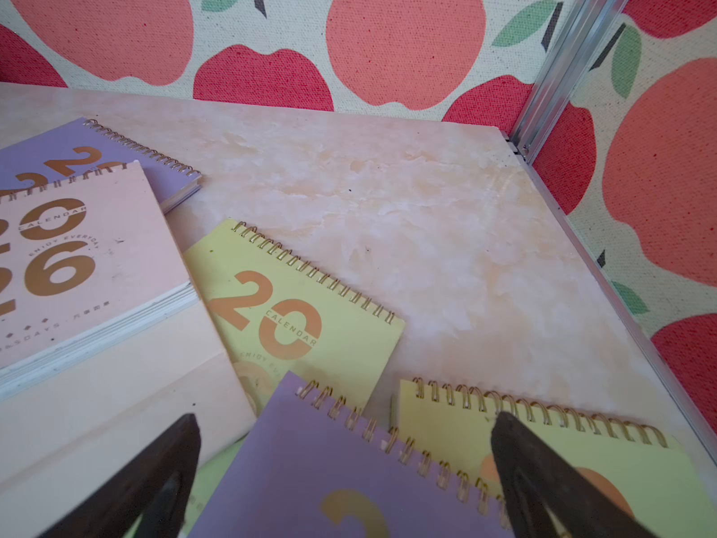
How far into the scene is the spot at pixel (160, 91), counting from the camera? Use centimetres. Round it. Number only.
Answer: 38
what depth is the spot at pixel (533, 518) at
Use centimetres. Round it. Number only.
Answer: 8
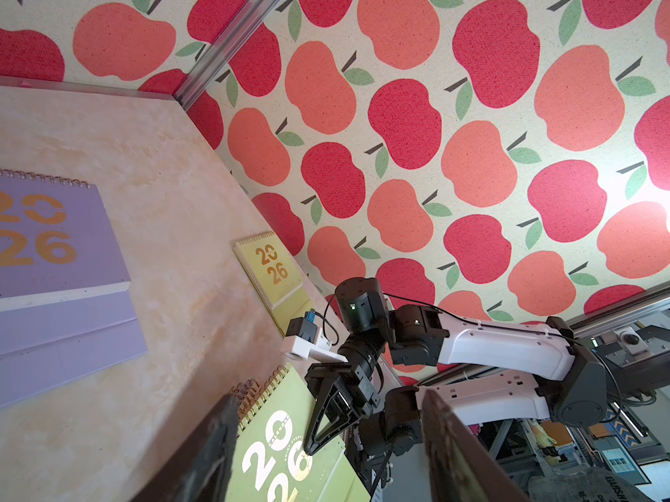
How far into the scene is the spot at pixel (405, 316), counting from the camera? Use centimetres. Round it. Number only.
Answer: 41
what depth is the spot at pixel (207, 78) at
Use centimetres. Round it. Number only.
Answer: 64
